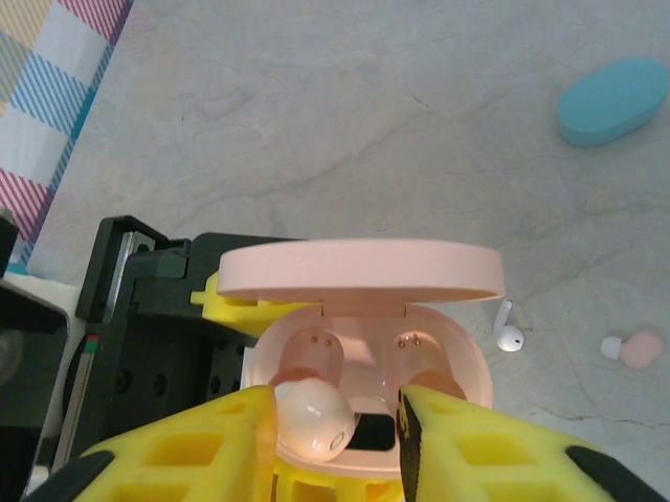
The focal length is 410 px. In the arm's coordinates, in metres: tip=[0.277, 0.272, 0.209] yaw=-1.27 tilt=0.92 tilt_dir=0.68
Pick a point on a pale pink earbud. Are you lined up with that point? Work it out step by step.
Pale pink earbud: pixel (643, 347)
Going straight down, the gripper lands at: (350, 407)
Offset right in the picture ≈ 0.093 m
Offset up in the picture ≈ 0.029 m
Picture right, in the arm's axes = (cos(yaw), sin(yaw)) = (cos(-1.27), sin(-1.27)) = (0.296, -0.955)
Picture up, in the arm's axes = (-sin(yaw), cos(yaw)) = (0.955, 0.296)
Move = offset right · picture right + offset up · picture up = 0.093 · (0.296, -0.955) + 0.029 · (0.955, 0.296) = (0.055, -0.080) m
New position = tip + move = (0.277, 0.272) + (0.055, -0.080) = (0.332, 0.192) m
Length of the move = √(0.055² + (-0.080)²) = 0.097 m
Lined up (within 0.02 m)? 0.097 ≥ 0.02, so no
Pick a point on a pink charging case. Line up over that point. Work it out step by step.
Pink charging case: pixel (363, 337)
Going straight down, the gripper lands at: (350, 407)
Offset right in the picture ≈ 0.002 m
Offset up in the picture ≈ 0.017 m
Picture right, in the arm's axes = (cos(yaw), sin(yaw)) = (cos(-1.27), sin(-1.27)) = (0.296, -0.955)
Picture up, in the arm's axes = (-sin(yaw), cos(yaw)) = (0.955, 0.296)
Move = offset right · picture right + offset up · picture up = 0.002 · (0.296, -0.955) + 0.017 · (0.955, 0.296) = (0.017, 0.003) m
New position = tip + move = (0.277, 0.272) + (0.017, 0.003) = (0.294, 0.275) m
Length of the move = √(0.017² + 0.003²) = 0.017 m
Lined up already (within 0.02 m)? 0.017 < 0.02, so yes
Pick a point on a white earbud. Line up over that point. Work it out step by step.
White earbud: pixel (508, 335)
Going straight down, the gripper lands at: (350, 407)
Offset right in the picture ≈ 0.026 m
Offset up in the picture ≈ 0.041 m
Picture right, in the arm's axes = (cos(yaw), sin(yaw)) = (cos(-1.27), sin(-1.27)) = (0.296, -0.955)
Picture up, in the arm's axes = (-sin(yaw), cos(yaw)) = (0.955, 0.296)
Move = offset right · picture right + offset up · picture up = 0.026 · (0.296, -0.955) + 0.041 · (0.955, 0.296) = (0.047, -0.013) m
New position = tip + move = (0.277, 0.272) + (0.047, -0.013) = (0.324, 0.259) m
Length of the move = √(0.047² + (-0.013)²) = 0.049 m
Lined up already (within 0.02 m)? 0.049 ≥ 0.02, so no
